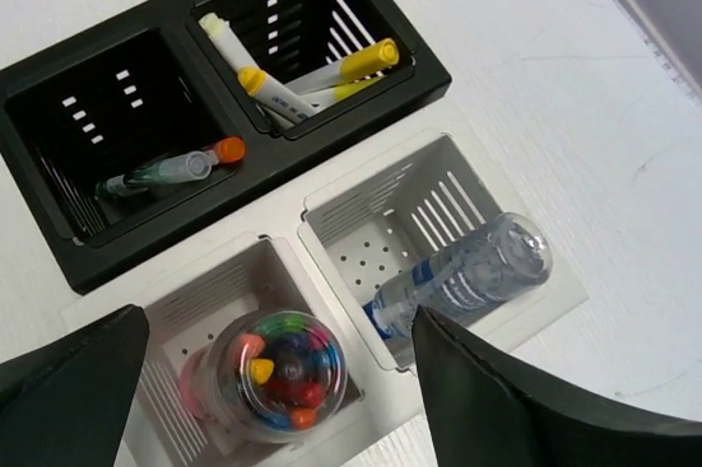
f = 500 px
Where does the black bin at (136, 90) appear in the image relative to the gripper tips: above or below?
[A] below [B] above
B
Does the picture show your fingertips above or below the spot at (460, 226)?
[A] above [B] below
B
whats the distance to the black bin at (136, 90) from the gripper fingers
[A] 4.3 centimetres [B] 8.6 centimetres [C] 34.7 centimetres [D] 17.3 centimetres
D
